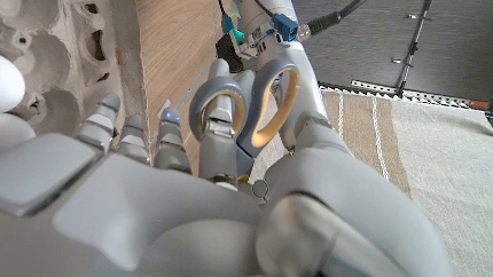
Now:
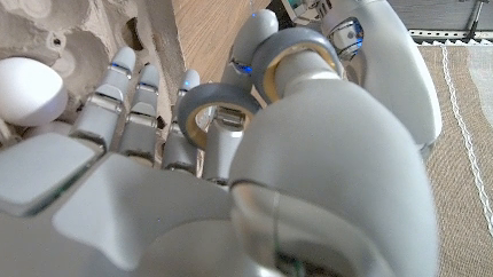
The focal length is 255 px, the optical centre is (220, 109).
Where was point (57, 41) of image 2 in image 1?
[23, 40]
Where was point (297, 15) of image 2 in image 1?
[241, 51]
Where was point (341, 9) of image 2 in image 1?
[271, 52]
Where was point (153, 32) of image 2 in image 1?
[116, 46]
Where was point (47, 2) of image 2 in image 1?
[17, 3]
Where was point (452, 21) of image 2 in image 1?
[386, 78]
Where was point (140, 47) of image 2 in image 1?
[102, 57]
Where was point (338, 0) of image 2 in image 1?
[270, 45]
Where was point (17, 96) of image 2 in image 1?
out of view
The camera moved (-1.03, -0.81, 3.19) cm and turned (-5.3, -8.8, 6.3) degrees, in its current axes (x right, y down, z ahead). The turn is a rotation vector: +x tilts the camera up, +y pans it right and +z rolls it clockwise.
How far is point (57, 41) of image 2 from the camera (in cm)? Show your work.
Same point in image 1: (23, 40)
Lens distortion: small, but non-square pixels can throw off triangulation
Depth by eye ≈ 17.9 cm
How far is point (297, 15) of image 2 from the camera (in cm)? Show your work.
Same point in image 1: (241, 51)
Lens distortion: small, but non-square pixels can throw off triangulation
Depth by eye ≈ 22.4 cm
